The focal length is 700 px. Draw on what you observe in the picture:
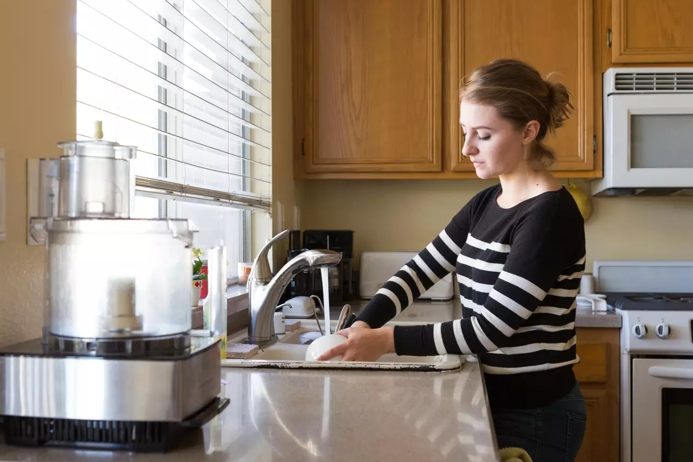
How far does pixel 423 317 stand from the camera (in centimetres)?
229

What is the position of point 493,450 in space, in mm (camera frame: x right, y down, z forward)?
(171, 255, 816)

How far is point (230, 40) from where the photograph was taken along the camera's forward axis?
6.94 ft

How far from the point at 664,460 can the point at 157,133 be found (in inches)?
73.7

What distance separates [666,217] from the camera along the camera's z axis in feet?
9.52

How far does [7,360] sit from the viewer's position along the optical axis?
2.69 feet

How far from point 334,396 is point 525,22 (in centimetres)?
200

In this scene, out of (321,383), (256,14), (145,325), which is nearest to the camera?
(145,325)

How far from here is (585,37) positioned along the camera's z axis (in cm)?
262

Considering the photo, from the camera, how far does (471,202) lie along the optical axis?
1632mm

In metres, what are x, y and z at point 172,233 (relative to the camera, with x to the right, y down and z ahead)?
(-0.22, 0.00, 0.87)

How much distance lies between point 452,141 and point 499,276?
145 centimetres

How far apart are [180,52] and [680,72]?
181 centimetres

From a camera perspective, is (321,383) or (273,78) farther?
(273,78)

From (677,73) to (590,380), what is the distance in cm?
115

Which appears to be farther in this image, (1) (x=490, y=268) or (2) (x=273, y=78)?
(2) (x=273, y=78)

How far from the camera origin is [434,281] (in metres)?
1.74

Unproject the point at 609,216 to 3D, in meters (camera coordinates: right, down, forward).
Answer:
(1.09, -0.06, 2.93)

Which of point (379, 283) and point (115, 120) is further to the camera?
point (379, 283)

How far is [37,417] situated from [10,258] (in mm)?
232

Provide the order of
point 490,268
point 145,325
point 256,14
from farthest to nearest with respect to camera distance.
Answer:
1. point 256,14
2. point 490,268
3. point 145,325

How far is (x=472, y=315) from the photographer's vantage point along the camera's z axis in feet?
4.62

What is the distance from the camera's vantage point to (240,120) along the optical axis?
7.24 ft
